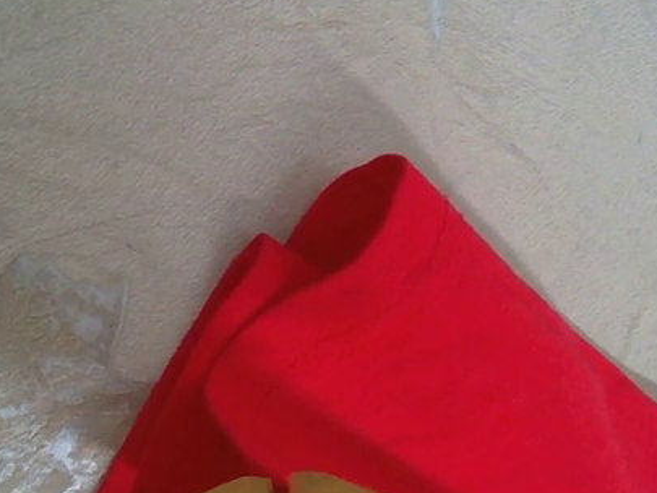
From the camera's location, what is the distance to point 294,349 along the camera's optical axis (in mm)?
128

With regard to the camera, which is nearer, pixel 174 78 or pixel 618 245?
pixel 174 78

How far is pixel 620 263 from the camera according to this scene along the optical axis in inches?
7.34

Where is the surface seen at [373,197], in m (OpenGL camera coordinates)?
(0.009, 0.010, -0.126)

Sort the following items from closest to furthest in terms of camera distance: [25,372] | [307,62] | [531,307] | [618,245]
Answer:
[25,372] < [307,62] < [531,307] < [618,245]

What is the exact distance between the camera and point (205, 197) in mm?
123

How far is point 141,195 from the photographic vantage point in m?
0.117

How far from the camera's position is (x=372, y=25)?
0.137m

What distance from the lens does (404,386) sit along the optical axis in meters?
0.143

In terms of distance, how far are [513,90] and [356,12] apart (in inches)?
1.85

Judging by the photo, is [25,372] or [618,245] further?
[618,245]

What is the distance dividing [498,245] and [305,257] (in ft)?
0.191

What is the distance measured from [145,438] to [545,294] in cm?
11.0

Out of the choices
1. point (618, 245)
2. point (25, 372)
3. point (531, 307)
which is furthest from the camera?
point (618, 245)

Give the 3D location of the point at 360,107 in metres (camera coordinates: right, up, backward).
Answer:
(0.007, 0.030, -0.138)

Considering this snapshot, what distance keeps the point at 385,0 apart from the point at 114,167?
6.8 centimetres

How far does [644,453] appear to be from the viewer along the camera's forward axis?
0.192 meters

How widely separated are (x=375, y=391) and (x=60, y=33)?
0.095 meters

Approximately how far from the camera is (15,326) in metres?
0.108

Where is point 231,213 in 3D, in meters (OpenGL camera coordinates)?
(-0.020, 0.007, -0.126)

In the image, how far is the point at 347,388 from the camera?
5.38 inches

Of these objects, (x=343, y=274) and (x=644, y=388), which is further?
(x=644, y=388)

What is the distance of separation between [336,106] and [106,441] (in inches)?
3.26
